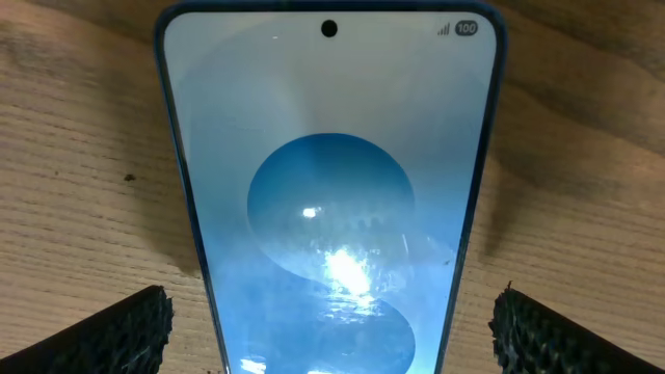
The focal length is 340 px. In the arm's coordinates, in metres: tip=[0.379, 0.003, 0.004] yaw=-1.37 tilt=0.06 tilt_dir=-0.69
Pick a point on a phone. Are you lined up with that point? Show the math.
Phone: pixel (327, 209)
Where the gripper would land: (331, 290)
Error right in the picture ~ 0.000 m
Error up in the picture ~ 0.028 m
Picture right, in the arm's axes = (cos(yaw), sin(yaw)) = (cos(-1.37), sin(-1.37)) = (0.199, -0.980)
Picture up, in the arm's axes = (-sin(yaw), cos(yaw)) = (0.980, 0.199)
Move = error right * picture right + error up * picture up = 0.000 * (0.199, -0.980) + 0.028 * (0.980, 0.199) = (0.027, 0.006) m
Goal = tip + move = (0.379, 0.003) + (0.027, 0.006) = (0.406, 0.009) m
Length of the move = sqrt(0.027**2 + 0.006**2) = 0.028 m
Lined up (within 0.02 m)? 0.028 >= 0.02, so no
